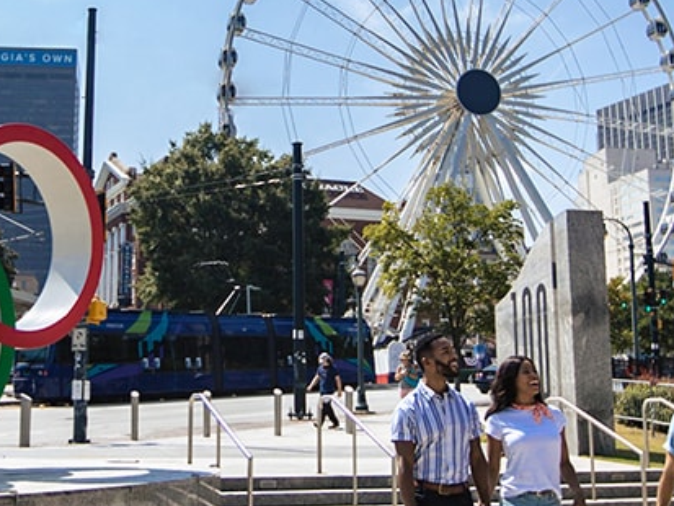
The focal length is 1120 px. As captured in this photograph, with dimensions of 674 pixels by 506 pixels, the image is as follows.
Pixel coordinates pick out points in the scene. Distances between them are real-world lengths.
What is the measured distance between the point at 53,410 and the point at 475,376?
40.1 ft

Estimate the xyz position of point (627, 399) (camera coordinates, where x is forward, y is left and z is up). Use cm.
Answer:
(2517, -611, -308)

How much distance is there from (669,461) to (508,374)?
2.92 feet

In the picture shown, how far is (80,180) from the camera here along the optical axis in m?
11.9

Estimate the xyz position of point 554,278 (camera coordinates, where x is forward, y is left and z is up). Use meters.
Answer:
(18.54, -3.41, -0.38)

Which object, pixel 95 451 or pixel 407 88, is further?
pixel 407 88

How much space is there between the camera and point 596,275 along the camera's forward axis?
17.3 m

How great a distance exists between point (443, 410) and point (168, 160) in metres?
56.7

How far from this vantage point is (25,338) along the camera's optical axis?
11207 mm

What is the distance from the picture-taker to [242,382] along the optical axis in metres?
39.2

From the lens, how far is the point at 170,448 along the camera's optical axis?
1832 cm

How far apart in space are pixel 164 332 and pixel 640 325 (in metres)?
32.4

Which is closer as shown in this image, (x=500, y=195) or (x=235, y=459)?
(x=235, y=459)

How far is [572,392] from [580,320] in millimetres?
1050

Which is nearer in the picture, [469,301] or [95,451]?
[95,451]

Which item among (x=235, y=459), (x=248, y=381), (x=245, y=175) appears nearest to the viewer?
(x=235, y=459)

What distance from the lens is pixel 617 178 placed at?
1626 inches

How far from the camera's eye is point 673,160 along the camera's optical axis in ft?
140

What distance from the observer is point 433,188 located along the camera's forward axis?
3922 cm

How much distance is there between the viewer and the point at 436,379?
237 inches

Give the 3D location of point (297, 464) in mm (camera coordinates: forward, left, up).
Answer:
(14099, 515, -2601)

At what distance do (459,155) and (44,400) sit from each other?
16.8 metres

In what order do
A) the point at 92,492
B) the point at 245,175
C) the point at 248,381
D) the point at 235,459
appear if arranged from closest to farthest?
the point at 92,492, the point at 235,459, the point at 248,381, the point at 245,175
